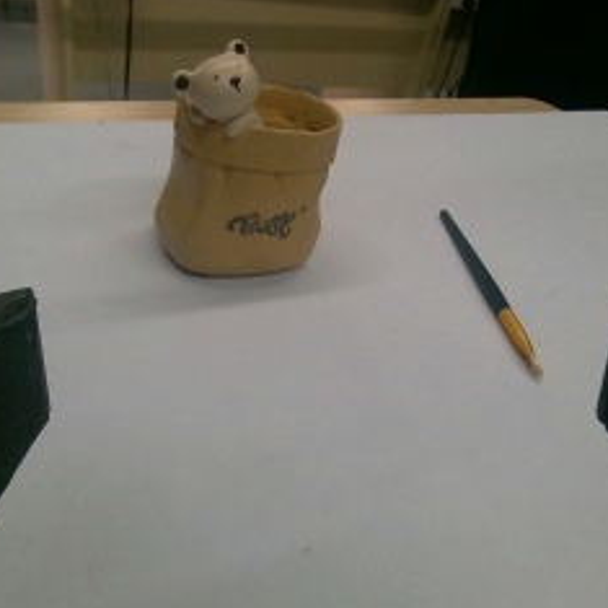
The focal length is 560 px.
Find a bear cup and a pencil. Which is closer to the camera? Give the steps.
Bear cup: pixel (239, 205), depth ≈ 25.3 cm
Pencil: pixel (490, 291), depth ≈ 29.9 cm
Depths: 25.3 < 29.9
Closer: bear cup
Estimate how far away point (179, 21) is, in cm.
152.6
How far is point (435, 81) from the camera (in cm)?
190.0
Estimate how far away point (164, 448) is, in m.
0.20
